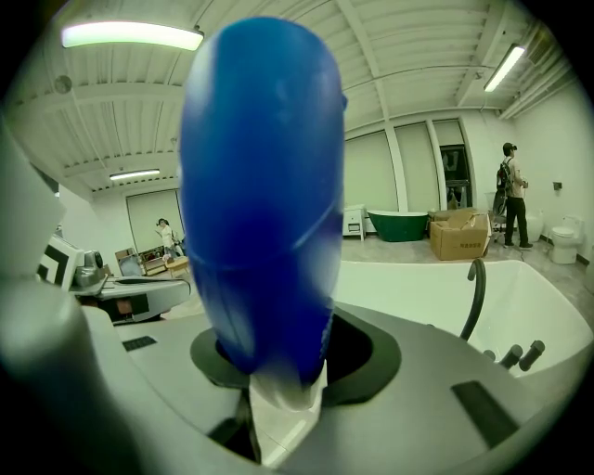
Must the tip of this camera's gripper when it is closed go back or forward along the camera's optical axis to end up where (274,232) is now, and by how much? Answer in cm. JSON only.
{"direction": "back", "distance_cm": 5.4}

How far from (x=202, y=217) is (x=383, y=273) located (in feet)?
3.261

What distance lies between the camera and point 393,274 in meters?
0.772

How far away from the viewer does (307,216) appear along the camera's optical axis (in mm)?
57

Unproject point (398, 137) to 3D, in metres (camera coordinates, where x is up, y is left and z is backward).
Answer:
(2.176, -2.230, -2.366)

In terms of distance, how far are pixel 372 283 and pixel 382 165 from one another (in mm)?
3086

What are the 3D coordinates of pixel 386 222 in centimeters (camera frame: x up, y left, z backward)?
(24.9, -170.2, -246.0)

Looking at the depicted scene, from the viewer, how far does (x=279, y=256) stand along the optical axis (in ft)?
0.177

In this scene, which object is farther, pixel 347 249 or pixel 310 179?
pixel 347 249

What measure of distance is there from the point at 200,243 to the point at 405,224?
3.027 metres

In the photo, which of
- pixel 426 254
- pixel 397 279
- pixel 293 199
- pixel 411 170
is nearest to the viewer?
pixel 293 199

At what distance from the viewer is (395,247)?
2258mm

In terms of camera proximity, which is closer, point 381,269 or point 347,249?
point 381,269

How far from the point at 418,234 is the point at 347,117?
283.9cm

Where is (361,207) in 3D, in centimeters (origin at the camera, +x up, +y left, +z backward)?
(62.3, -140.9, -297.0)

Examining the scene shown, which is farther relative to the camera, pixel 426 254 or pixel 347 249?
pixel 347 249

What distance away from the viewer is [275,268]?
0.054 metres

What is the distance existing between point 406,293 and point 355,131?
360.2 cm

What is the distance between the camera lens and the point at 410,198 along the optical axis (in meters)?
2.605

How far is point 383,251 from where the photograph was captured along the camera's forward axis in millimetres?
2199

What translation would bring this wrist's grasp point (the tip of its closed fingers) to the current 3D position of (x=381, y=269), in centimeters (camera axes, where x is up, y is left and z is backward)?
(-17.1, -54.4, -71.1)

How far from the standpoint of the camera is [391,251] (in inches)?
84.21

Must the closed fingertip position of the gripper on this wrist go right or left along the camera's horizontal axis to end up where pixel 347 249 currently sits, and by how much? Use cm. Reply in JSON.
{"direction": "right", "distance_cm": 97.3}

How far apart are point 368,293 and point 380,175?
3.039 m

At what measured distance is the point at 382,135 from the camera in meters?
2.549

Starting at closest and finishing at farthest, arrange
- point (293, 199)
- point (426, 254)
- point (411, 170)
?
point (293, 199) → point (426, 254) → point (411, 170)

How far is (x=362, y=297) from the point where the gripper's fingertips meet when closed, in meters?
1.003
